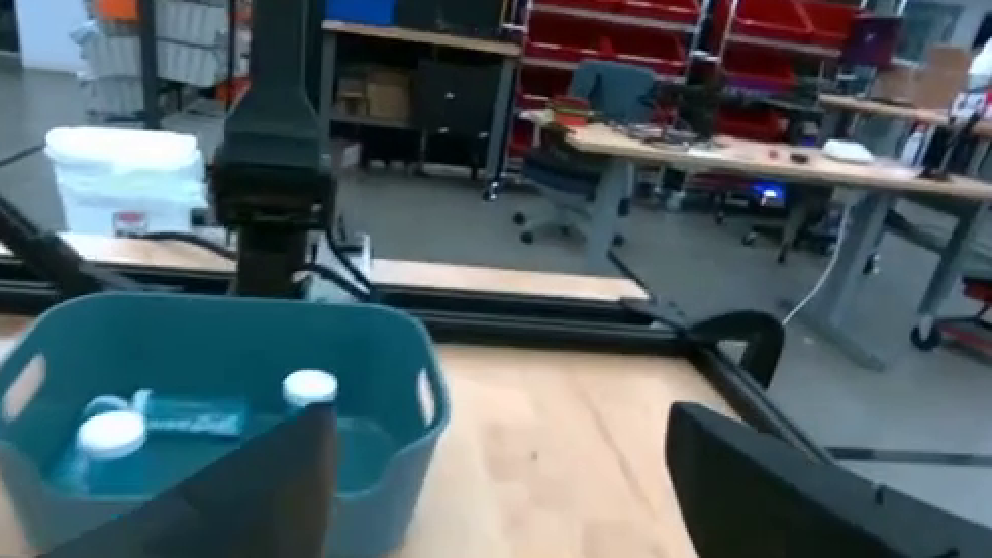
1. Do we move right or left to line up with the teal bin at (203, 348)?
left
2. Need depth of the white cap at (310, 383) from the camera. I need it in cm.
roughly 34.0 centimetres
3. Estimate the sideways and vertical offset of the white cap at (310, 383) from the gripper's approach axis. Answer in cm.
7.7 centimetres left / 9.7 centimetres down
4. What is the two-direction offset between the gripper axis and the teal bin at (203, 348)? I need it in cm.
15.0 centimetres left / 9.9 centimetres down
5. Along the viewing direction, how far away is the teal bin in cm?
roughly 38.6 centimetres
